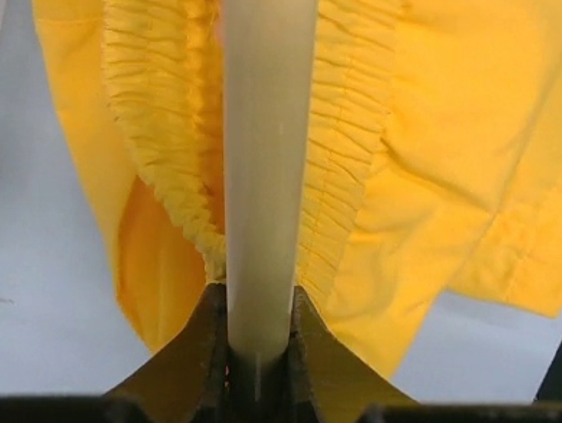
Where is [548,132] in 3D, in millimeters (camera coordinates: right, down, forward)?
(112, -33, 239)

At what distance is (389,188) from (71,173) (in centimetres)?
17.8

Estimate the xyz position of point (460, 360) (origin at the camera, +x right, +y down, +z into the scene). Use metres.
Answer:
(0.095, 0.079, 0.297)

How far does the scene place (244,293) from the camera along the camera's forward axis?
95 millimetres

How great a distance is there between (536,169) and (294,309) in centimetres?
16.8

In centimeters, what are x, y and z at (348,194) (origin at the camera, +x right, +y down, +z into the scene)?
(2.0, -0.5, 17.3)

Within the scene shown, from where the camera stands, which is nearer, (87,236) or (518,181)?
(518,181)

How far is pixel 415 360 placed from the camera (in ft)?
0.98

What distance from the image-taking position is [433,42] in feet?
0.61

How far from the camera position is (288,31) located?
0.07m

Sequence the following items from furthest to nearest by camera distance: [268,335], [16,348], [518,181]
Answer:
1. [16,348]
2. [518,181]
3. [268,335]

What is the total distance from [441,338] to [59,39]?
22.7cm

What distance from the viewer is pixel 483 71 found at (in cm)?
19.2

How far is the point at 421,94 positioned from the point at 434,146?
0.02 metres

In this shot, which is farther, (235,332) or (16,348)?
(16,348)

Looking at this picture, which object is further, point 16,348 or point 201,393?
point 16,348

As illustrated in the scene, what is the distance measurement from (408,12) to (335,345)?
0.12 meters

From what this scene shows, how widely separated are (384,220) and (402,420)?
0.542 feet

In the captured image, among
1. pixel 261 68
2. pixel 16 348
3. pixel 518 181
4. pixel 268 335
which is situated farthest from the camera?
pixel 16 348

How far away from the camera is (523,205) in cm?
24.9

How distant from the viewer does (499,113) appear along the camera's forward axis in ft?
0.65

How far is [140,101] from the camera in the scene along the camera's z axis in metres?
0.14

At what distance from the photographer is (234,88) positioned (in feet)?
0.25
